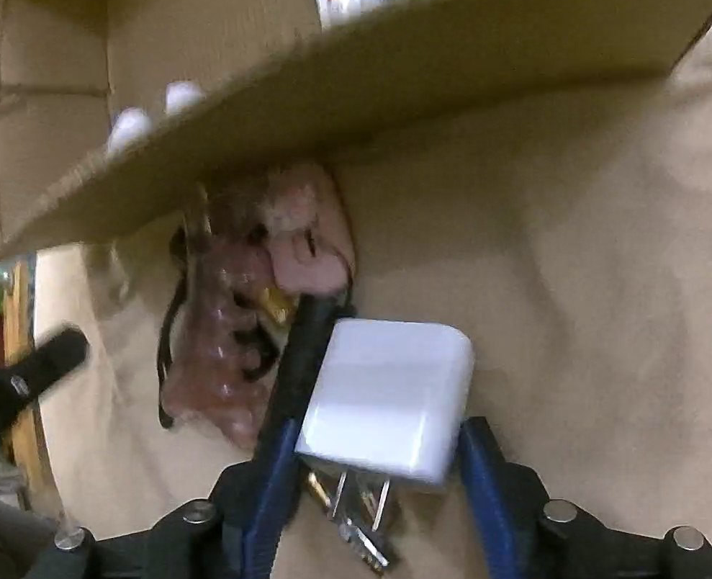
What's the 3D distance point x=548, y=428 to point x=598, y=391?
roughly 2 centimetres
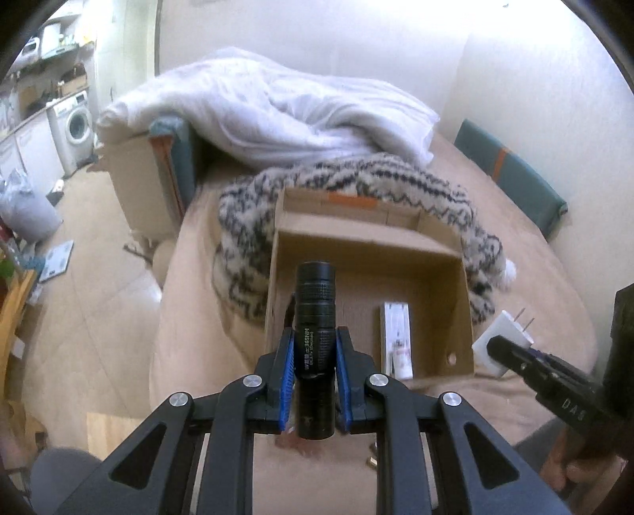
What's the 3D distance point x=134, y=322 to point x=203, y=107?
roughly 82 centimetres
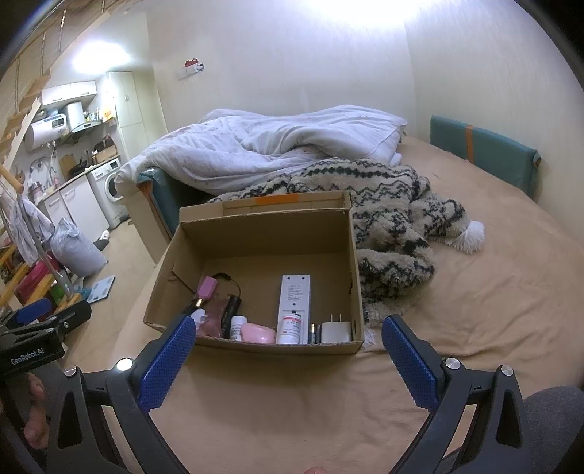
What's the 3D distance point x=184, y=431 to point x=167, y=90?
roughly 207 centimetres
